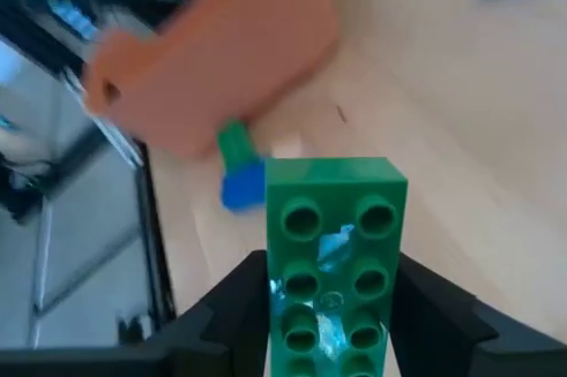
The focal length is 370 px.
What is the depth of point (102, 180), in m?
0.544
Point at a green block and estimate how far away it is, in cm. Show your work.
Pixel: (334, 196)
Opposite edges: (269, 278), (394, 278)
Span in the image = 394 - 269 = 125 px
True span ≈ 2.9 cm
Distance from the camera = focal length · true span / span in the image = 370 · 2.9 / 125 = 8.6 cm
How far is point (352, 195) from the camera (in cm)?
8.0
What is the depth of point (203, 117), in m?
0.384
